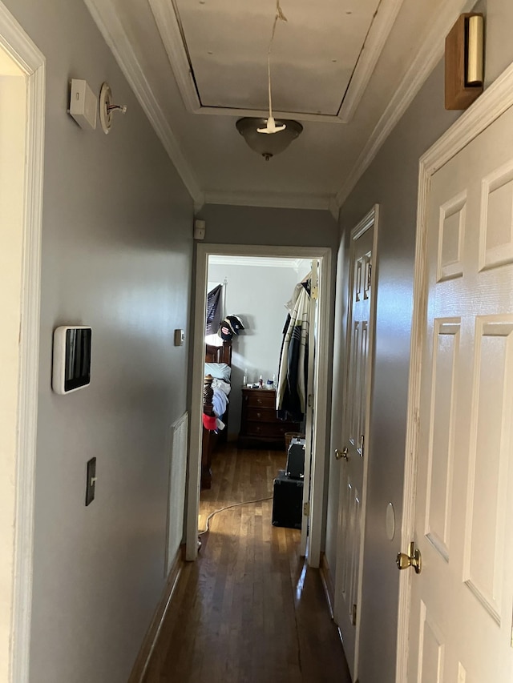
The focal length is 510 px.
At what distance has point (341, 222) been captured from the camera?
10.1 feet

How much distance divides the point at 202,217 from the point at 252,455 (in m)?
3.54

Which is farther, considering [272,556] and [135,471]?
[272,556]

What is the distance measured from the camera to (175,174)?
2.53m

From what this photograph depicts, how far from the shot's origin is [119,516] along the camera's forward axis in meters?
1.75

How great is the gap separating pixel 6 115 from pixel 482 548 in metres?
1.26

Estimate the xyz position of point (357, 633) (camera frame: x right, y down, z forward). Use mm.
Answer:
(428, 1235, 2137)

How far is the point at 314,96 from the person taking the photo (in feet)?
5.93

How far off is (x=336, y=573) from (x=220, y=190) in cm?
231

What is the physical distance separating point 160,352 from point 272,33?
4.51ft

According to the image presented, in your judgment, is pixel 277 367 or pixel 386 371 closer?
pixel 386 371

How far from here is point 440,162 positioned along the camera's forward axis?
1.35 meters

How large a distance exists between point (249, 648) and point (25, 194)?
233 centimetres

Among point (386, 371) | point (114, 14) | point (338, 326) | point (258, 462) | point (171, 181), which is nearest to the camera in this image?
point (114, 14)

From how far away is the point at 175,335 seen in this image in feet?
8.80

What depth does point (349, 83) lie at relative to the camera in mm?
1710

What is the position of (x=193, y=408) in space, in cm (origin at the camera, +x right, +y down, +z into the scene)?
(-40, 43, 322)

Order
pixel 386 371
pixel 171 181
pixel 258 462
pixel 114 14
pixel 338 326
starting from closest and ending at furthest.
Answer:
pixel 114 14
pixel 386 371
pixel 171 181
pixel 338 326
pixel 258 462

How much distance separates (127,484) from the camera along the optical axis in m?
1.83

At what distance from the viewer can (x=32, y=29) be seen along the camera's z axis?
963 millimetres

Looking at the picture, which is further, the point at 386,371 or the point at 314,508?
the point at 314,508

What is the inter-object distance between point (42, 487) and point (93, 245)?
63 cm

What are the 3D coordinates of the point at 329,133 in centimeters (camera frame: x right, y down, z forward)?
(31, -90, 218)
